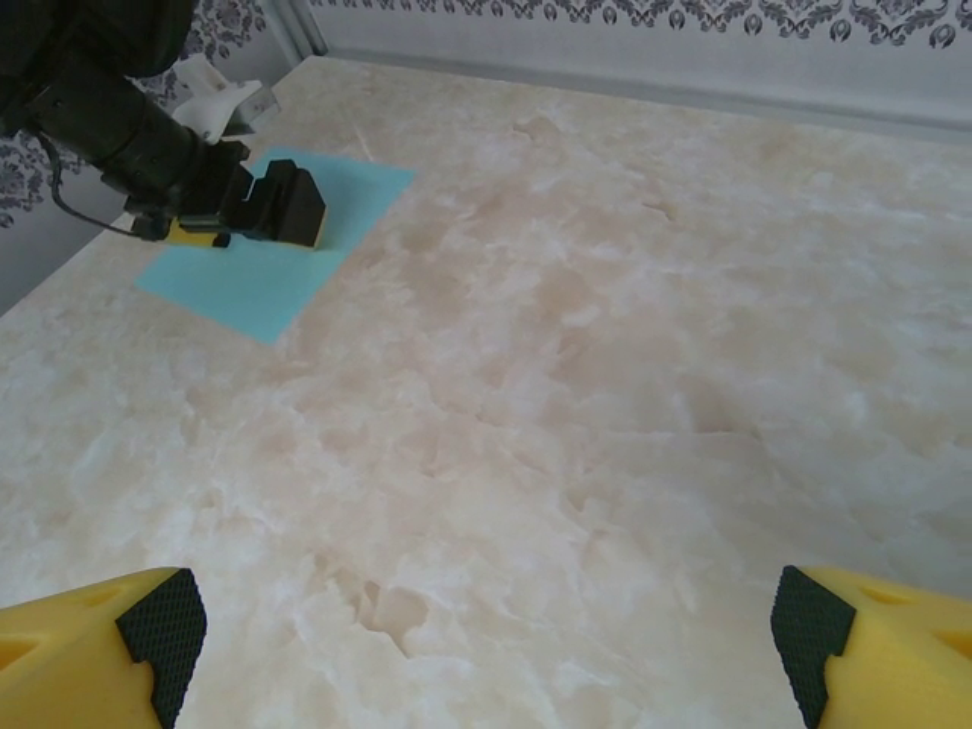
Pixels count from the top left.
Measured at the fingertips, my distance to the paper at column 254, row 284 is 0.449 m.
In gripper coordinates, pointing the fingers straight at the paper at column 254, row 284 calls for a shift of 0.188 m to the left and 0.076 m down.
